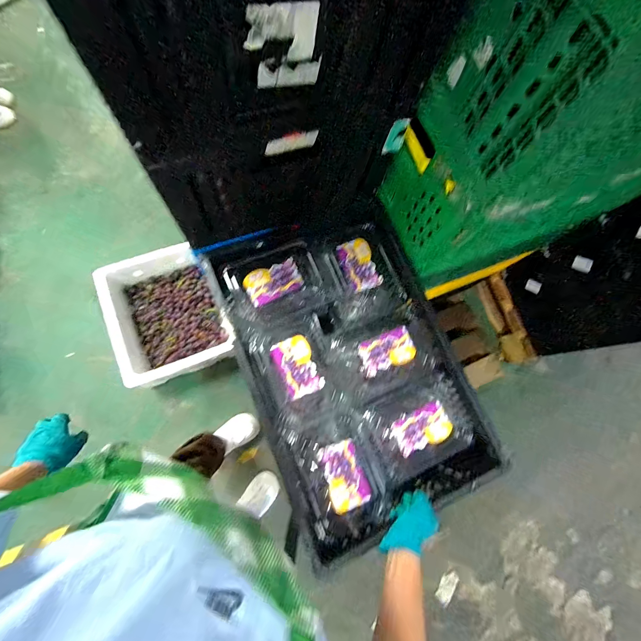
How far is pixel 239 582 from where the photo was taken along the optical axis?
0.724ft

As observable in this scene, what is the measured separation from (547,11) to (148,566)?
58.1 cm

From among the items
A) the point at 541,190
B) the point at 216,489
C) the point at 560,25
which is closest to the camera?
the point at 560,25

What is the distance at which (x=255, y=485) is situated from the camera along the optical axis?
4.017ft

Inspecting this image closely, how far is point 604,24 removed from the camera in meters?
0.256

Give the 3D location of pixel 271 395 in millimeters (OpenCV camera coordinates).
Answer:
(-90, 138, 556)

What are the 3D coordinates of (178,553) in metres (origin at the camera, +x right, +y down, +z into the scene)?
(-0.098, 0.161, 0.209)

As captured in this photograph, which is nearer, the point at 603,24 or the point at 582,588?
the point at 603,24

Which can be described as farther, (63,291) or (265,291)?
(63,291)

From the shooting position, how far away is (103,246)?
1.540 m

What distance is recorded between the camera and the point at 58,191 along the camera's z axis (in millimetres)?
1512

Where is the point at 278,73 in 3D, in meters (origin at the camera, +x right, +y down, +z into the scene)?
(-0.047, -0.278, 0.339)

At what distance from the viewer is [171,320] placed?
4.276ft

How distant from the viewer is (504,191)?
38.9 centimetres

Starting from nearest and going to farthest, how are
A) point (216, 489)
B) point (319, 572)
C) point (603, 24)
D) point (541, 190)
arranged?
point (603, 24) → point (541, 190) → point (319, 572) → point (216, 489)

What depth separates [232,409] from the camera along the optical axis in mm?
1386

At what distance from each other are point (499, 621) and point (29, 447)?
1.943m

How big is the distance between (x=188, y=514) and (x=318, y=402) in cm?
38.0

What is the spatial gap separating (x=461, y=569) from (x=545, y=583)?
50.0 cm

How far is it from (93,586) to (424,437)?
1.727 feet

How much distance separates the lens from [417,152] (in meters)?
0.517

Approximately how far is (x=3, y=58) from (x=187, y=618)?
7.559 ft

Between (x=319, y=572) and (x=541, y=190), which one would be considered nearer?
(x=541, y=190)
